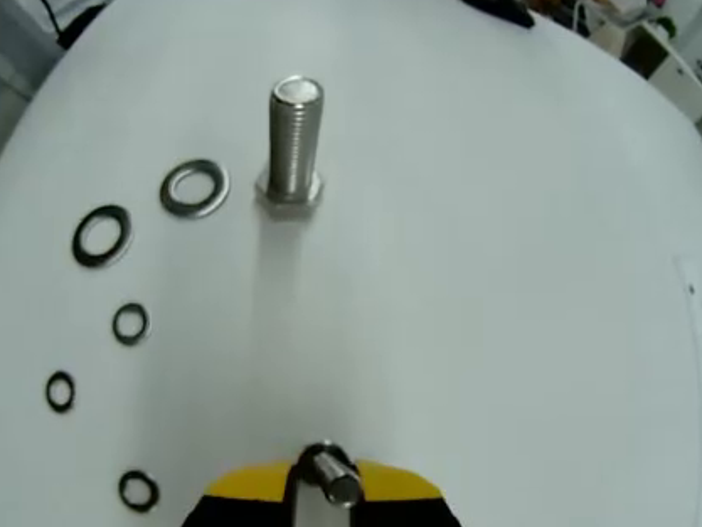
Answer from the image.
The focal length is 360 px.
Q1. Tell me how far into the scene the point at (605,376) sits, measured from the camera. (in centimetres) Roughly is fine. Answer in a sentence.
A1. Along the camera's viewing axis, the point at (605,376) is 17 centimeters out.

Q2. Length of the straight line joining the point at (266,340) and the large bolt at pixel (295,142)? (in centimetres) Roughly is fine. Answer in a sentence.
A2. The Euclidean distance from the point at (266,340) to the large bolt at pixel (295,142) measures 8 centimeters.

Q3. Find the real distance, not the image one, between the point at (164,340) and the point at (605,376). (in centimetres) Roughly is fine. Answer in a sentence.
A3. As the crow flies, the point at (164,340) to the point at (605,376) is 24 centimeters.

